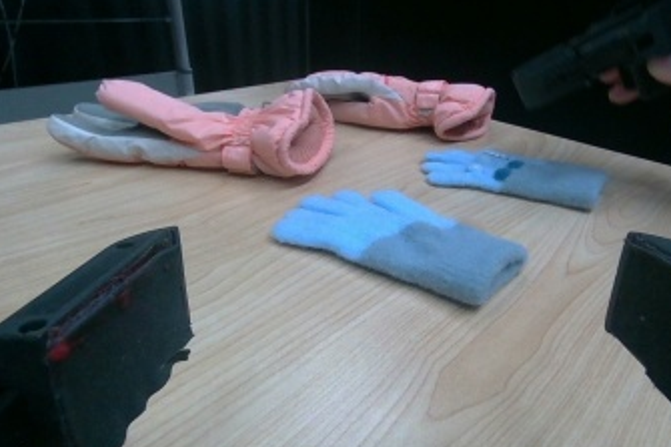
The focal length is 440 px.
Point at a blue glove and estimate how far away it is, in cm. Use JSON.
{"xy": [563, 185], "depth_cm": 30.7}
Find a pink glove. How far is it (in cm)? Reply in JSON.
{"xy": [273, 141], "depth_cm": 29.2}
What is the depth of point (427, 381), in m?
0.166
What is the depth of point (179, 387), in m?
0.159
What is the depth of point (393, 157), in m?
0.376
